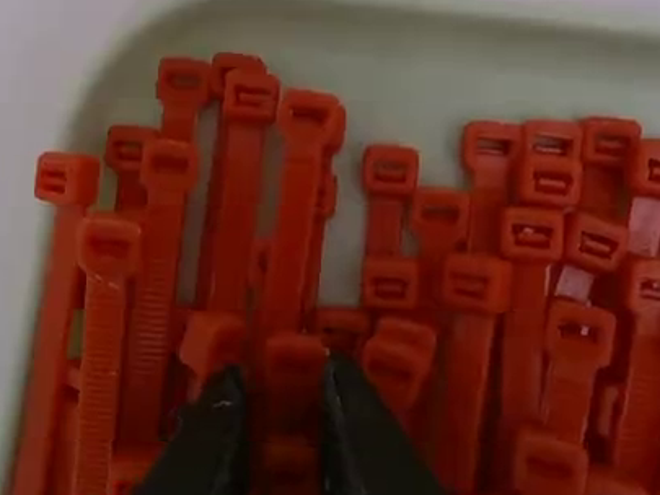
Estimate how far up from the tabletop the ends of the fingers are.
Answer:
1.7 cm
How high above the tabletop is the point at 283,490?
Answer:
1.6 cm
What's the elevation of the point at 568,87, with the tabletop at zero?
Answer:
0.0 cm
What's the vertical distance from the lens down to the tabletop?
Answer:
11.5 cm
